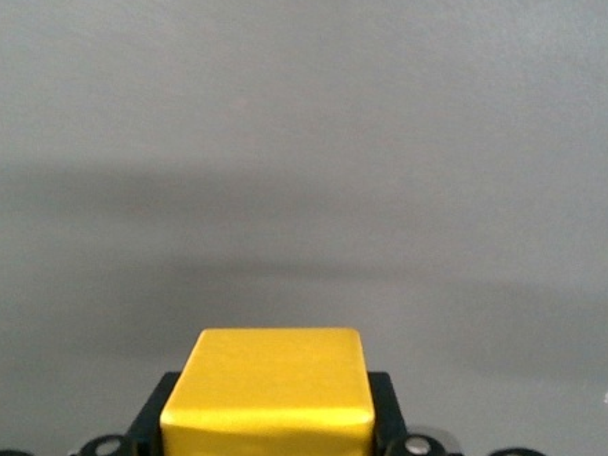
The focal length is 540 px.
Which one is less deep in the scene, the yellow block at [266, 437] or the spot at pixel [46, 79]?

the yellow block at [266, 437]

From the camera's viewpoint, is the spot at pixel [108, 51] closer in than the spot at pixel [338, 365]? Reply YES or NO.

NO

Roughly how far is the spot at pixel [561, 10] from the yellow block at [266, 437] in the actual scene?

26.1 centimeters

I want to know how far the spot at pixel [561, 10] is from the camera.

27.1 centimeters

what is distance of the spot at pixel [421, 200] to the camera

30.4 centimeters

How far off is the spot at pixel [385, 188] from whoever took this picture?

30.3 centimeters

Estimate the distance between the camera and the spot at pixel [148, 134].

30.2 centimeters

